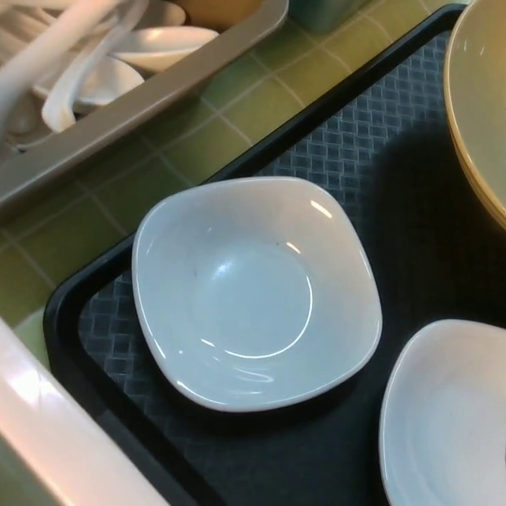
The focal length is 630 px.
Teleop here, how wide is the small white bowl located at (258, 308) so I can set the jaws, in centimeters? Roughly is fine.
roughly 13cm
